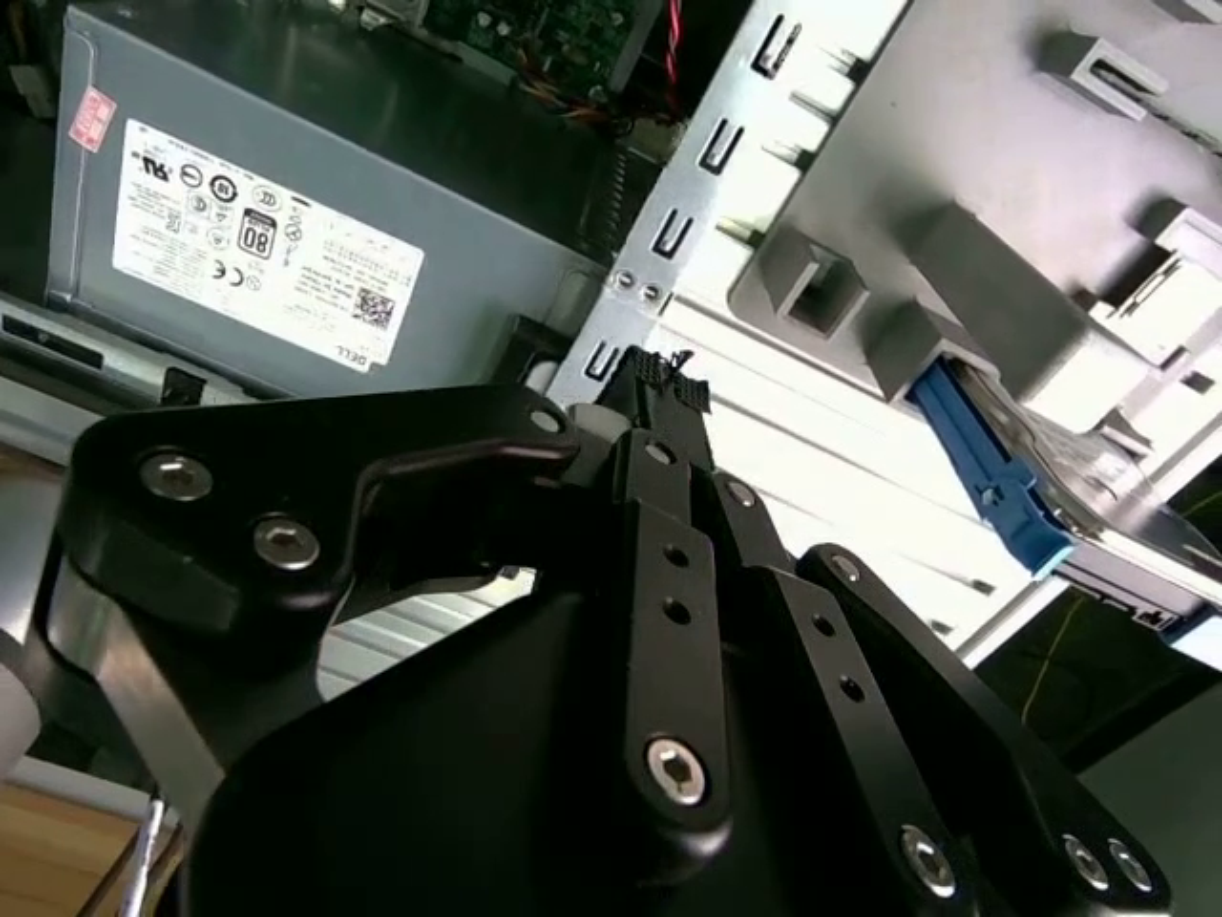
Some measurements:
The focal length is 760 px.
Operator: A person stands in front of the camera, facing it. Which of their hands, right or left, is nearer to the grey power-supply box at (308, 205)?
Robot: Right
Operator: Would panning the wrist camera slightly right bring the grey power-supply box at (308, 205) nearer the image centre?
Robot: No
